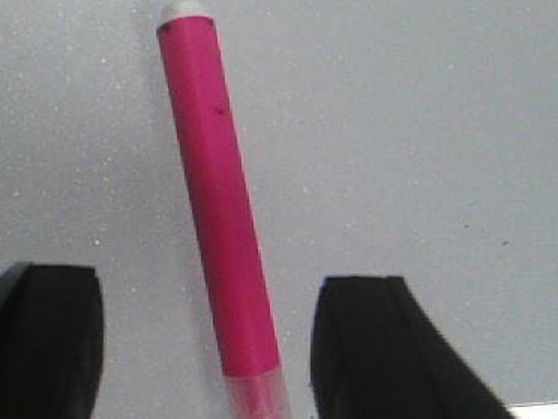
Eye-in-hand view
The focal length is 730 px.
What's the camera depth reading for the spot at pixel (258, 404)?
Approximately 19.2 centimeters.

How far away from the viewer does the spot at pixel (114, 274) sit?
Approximately 19.6 centimeters.

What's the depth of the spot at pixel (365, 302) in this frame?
Approximately 11.0 centimeters.

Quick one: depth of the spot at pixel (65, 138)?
Approximately 19.5 centimeters.

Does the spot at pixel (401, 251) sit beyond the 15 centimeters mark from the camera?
Yes.

